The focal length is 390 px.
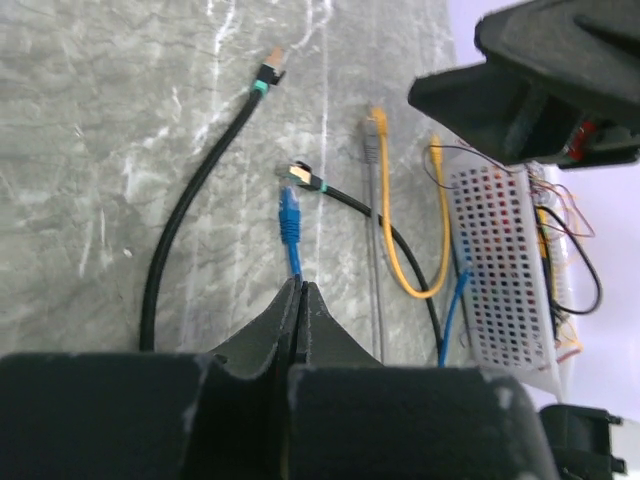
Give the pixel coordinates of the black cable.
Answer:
(189, 194)

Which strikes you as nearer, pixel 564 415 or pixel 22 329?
pixel 22 329

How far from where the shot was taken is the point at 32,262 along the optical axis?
0.15 m

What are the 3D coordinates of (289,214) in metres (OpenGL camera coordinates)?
(-0.019, 0.019, -0.260)

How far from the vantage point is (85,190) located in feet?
0.56

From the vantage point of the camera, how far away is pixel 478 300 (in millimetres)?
491

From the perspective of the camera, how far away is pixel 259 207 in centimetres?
25.0

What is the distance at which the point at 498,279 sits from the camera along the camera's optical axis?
0.46 meters

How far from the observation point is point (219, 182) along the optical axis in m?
0.23

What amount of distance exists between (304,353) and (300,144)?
23.0 centimetres

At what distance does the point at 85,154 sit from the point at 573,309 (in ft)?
2.34

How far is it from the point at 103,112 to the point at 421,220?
0.34 metres

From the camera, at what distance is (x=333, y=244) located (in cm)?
30.7

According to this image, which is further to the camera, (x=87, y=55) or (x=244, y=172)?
(x=244, y=172)

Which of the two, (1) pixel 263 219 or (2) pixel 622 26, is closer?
(2) pixel 622 26

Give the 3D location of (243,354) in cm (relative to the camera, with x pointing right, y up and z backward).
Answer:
(-1.5, -2.3, -7.9)

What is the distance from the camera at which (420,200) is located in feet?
1.47

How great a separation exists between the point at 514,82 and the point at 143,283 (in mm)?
229
